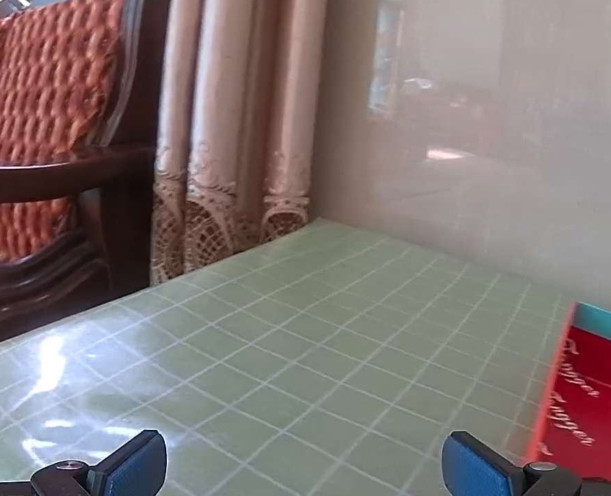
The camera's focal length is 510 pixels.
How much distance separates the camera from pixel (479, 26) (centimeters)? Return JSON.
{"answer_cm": 58}
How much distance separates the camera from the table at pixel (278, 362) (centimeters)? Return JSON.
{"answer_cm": 34}
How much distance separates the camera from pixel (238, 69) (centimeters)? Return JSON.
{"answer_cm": 62}
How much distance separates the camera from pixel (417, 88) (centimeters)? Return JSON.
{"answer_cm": 64}
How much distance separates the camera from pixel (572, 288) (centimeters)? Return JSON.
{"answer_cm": 57}
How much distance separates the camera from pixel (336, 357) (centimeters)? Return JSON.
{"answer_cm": 35}
